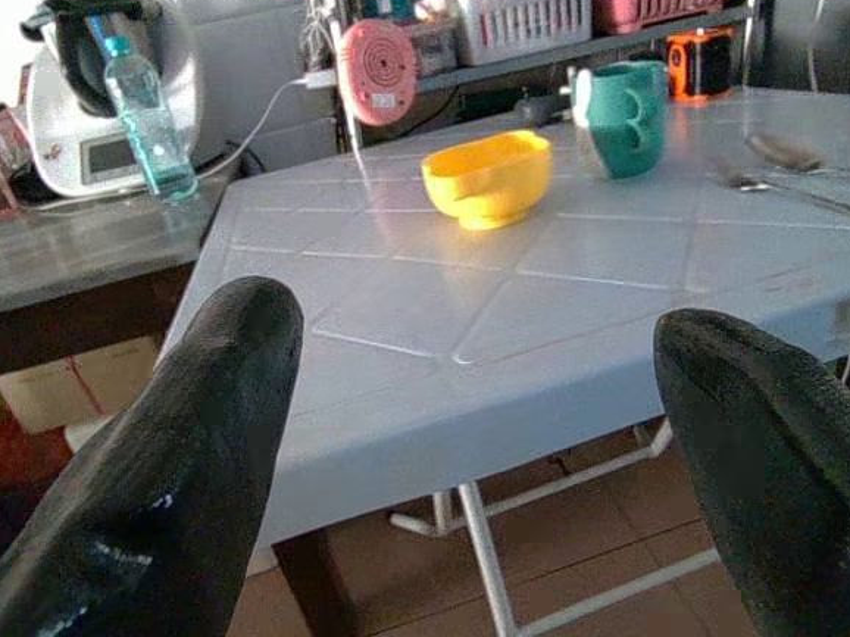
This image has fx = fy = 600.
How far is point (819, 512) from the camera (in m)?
0.060
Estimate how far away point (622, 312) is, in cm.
31.0
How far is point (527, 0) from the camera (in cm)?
87.8
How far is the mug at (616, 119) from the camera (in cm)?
47.3
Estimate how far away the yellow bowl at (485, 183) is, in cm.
44.6
